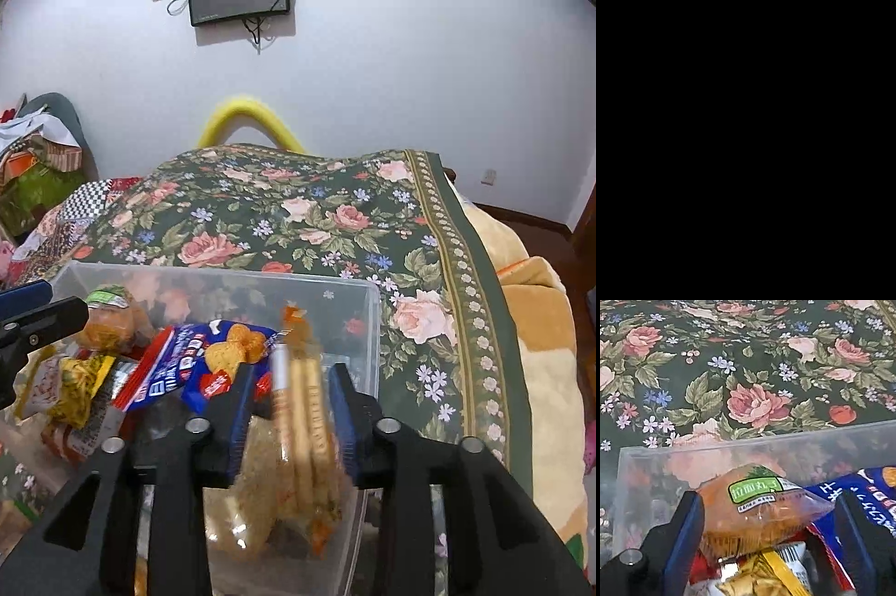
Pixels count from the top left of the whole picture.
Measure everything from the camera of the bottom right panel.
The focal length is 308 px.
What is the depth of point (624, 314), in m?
0.369
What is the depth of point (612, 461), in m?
0.227
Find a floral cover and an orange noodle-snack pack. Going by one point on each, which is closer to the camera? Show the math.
Floral cover: at (721, 357), depth ≈ 30.5 cm
Orange noodle-snack pack: at (761, 517), depth ≈ 15.1 cm
Compare the depths: 15.1 < 30.5
Closer to the camera: orange noodle-snack pack
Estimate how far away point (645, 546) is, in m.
0.080
